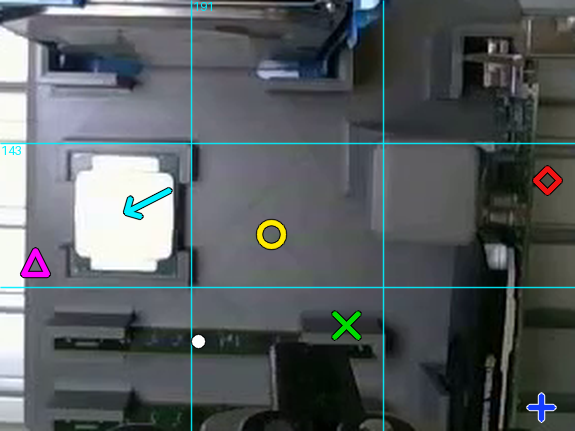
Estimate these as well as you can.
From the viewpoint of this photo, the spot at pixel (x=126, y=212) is 0.339 metres away.
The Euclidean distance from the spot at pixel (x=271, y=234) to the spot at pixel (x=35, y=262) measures 0.107 metres.
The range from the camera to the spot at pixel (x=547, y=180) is 0.365 metres.
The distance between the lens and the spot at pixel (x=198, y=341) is 0.360 metres.
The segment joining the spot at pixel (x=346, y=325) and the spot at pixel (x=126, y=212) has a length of 0.107 metres.
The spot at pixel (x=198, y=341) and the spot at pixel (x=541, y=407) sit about 0.161 metres from each other.
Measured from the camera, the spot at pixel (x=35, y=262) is 0.355 metres away.
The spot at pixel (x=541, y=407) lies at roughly 0.380 metres from the camera.
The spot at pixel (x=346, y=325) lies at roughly 0.352 metres from the camera.
